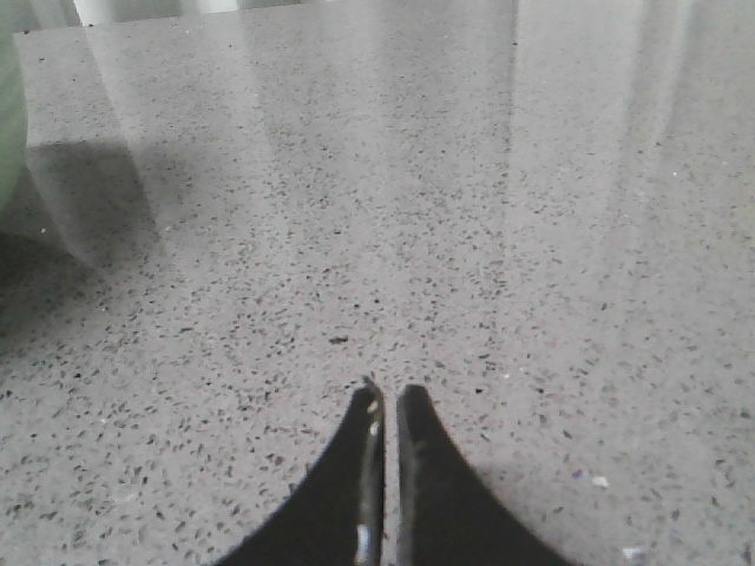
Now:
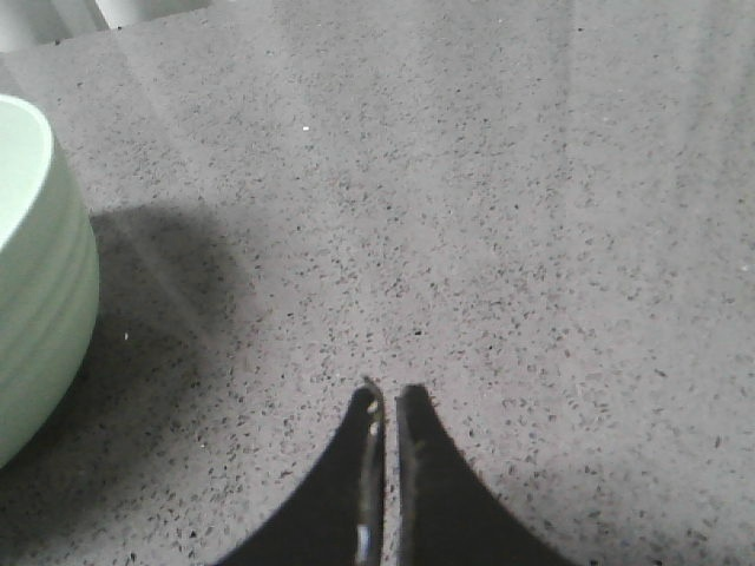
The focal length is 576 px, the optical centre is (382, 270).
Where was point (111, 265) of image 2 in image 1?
[40, 181]
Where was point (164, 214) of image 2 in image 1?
[103, 147]
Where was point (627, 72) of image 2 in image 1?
[552, 71]
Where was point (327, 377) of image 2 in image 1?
[242, 261]
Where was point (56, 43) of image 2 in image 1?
[25, 32]
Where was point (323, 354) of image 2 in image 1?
[242, 245]
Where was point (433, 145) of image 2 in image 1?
[373, 110]
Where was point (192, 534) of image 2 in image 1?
[77, 373]
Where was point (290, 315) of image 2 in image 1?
[214, 218]
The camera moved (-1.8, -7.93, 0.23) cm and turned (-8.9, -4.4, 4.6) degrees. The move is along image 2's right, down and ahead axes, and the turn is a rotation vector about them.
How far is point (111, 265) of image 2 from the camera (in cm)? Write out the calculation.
Same point in image 1: (40, 181)
Lens distortion: small
Without the rotation = (40, 181) rotated by (8.9, 4.4, -4.6) degrees = (78, 119)
Disparity in y = 119 − 265 = -146 px
Pixels from centre = 119 − 270 = -151 px
Depth = (focal length × move down − pixels from centre × move ahead) / disparity = (576 × (-7.93) − (-151) × 0.23) / (-146) = (-4567.68 − (-34.73)) / (-146) = -4532.95 / (-146) = 31.0 cm
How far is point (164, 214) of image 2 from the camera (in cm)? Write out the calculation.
Same point in image 1: (103, 147)
Lens distortion: small
Without the rotation = (103, 147) rotated by (8.9, 4.4, -4.6) degrees = (133, 77)
Disparity in y = 77 − 214 = -137 px
Pixels from centre = 77 − 270 = -193 px
Depth = (focal length × move down − pixels from centre × move ahead) / disparity = (576 × (-7.93) − (-193) × 0.23) / (-137) = (-4567.68 − (-44.39)) / (-137) = -4523.29 / (-137) = 33.0 cm
